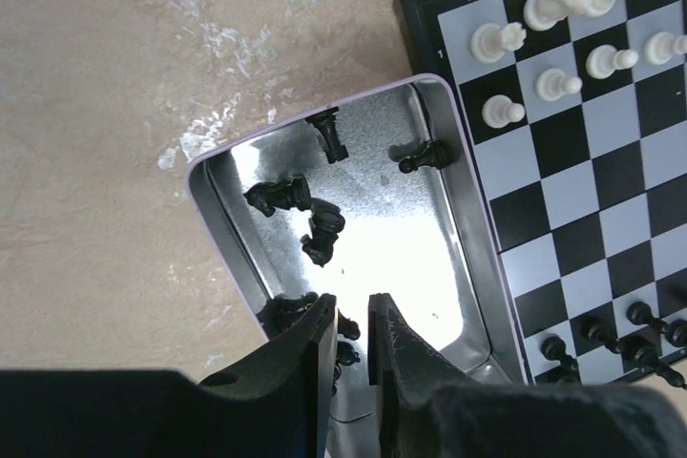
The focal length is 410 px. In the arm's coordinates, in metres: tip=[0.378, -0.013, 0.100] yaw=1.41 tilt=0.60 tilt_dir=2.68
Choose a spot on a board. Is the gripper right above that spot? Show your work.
Board: pixel (628, 178)
Going straight down, the gripper lands at: (337, 243)
Offset right in the picture ~ 0.168 m
Offset up in the picture ~ 0.032 m
Picture right, in the arm's axes = (cos(yaw), sin(yaw)) = (cos(1.41), sin(1.41)) = (0.160, 0.987)
Picture up, in the arm's axes = (-sin(yaw), cos(yaw)) = (-0.987, 0.160)
Move = offset right * picture right + offset up * picture up = 0.168 * (0.160, 0.987) + 0.032 * (-0.987, 0.160) = (-0.005, 0.171) m
New position = tip + move = (0.378, -0.013) + (-0.005, 0.171) = (0.373, 0.158) m
Distance to move = sqrt((-0.005)**2 + 0.171**2) = 0.171 m
Lined up (within 0.02 m)? 0.171 >= 0.02, so no
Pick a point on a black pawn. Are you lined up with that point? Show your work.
Black pawn: pixel (434, 156)
Going straight down, the gripper lands at: (337, 243)
Offset right in the picture ~ 0.049 m
Offset up in the picture ~ 0.045 m
Picture right, in the arm's axes = (cos(yaw), sin(yaw)) = (cos(1.41), sin(1.41)) = (0.160, 0.987)
Picture up, in the arm's axes = (-sin(yaw), cos(yaw)) = (-0.987, 0.160)
Move = offset right * picture right + offset up * picture up = 0.049 * (0.160, 0.987) + 0.045 * (-0.987, 0.160) = (-0.037, 0.056) m
New position = tip + move = (0.378, -0.013) + (-0.037, 0.056) = (0.341, 0.043) m
Distance to move = sqrt((-0.037)**2 + 0.056**2) = 0.067 m
Lined up (within 0.02 m)? 0.067 >= 0.02, so no
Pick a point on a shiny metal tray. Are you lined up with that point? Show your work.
Shiny metal tray: pixel (414, 247)
Going straight down, the gripper lands at: (337, 243)
Offset right in the picture ~ 0.045 m
Offset up in the picture ~ -0.007 m
Picture right, in the arm's axes = (cos(yaw), sin(yaw)) = (cos(1.41), sin(1.41)) = (0.160, 0.987)
Picture up, in the arm's axes = (-sin(yaw), cos(yaw)) = (-0.987, 0.160)
Move = offset right * picture right + offset up * picture up = 0.045 * (0.160, 0.987) + (-0.007) * (-0.987, 0.160) = (0.014, 0.043) m
New position = tip + move = (0.378, -0.013) + (0.014, 0.043) = (0.392, 0.030) m
Distance to move = sqrt(0.014**2 + 0.043**2) = 0.045 m
Lined up (within 0.02 m)? 0.045 >= 0.02, so no
